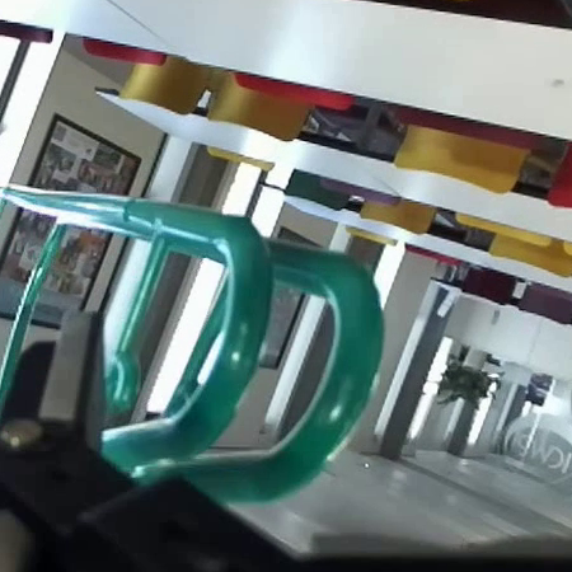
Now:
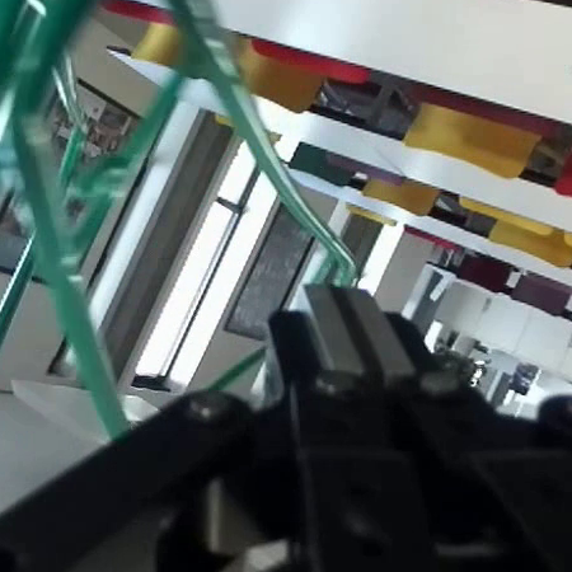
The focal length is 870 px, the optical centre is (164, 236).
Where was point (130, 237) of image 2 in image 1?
[133, 272]
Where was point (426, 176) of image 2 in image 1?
[421, 195]
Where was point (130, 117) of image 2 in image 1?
[123, 156]
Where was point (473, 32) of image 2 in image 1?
[449, 54]
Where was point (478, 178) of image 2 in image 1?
[472, 195]
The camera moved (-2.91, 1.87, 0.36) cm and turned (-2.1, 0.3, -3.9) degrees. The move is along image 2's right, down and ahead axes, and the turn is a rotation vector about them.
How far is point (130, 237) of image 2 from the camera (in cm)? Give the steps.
Same point in image 1: (133, 272)
Lens distortion: small
With the camera's turn undone = (133, 272) rotated by (2.1, -0.3, 3.9) degrees = (127, 238)
Parallax in x = 127 − 130 = -3 px, too small to triangulate
Depth ≈ 632.4 cm
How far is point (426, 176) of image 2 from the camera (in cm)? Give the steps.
Same point in image 1: (421, 195)
Lens distortion: small
With the camera's turn undone = (421, 195) rotated by (2.1, -0.3, 3.9) degrees = (420, 181)
Parallax in x = 420 − 426 = -6 px, too small to triangulate
Depth ≈ 408.4 cm
